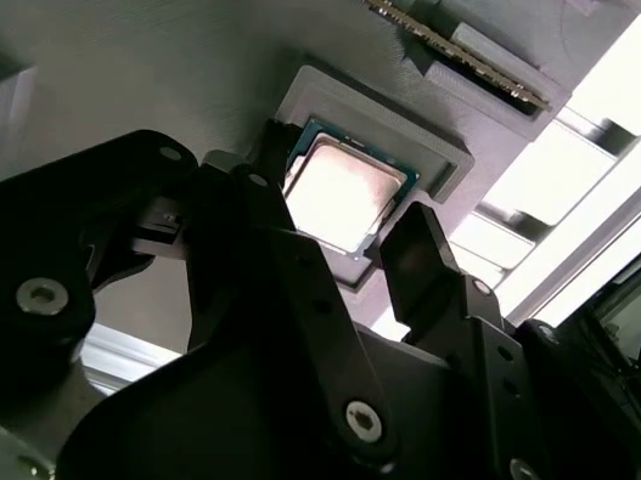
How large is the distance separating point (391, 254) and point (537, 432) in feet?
0.250

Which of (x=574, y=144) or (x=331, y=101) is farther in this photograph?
(x=574, y=144)

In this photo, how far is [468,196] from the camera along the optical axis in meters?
0.162

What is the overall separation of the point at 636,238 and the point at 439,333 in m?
0.114

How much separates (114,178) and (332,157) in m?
0.064

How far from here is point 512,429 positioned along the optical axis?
0.259 feet

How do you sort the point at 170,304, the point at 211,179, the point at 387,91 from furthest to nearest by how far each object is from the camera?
the point at 170,304 → the point at 387,91 → the point at 211,179

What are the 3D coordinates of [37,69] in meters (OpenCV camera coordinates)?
(-0.084, -0.050, 0.136)

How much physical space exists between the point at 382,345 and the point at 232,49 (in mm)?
93

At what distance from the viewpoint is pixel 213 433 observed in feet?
0.209

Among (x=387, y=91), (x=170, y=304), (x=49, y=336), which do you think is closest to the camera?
(x=49, y=336)

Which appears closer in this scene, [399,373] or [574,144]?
[399,373]

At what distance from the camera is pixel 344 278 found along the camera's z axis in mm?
169

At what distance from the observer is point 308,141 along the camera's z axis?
0.453ft

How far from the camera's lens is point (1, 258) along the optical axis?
0.227 ft

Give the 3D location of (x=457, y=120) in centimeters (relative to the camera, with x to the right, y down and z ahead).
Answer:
(4.2, -3.6, 14.6)

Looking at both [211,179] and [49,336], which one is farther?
[211,179]

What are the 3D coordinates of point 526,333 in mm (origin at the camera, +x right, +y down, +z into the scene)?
(48, 22, 115)

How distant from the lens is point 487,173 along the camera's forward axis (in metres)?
0.157

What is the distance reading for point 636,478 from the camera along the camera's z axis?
82 millimetres

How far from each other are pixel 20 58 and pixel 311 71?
86 mm

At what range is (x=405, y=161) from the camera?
144 mm
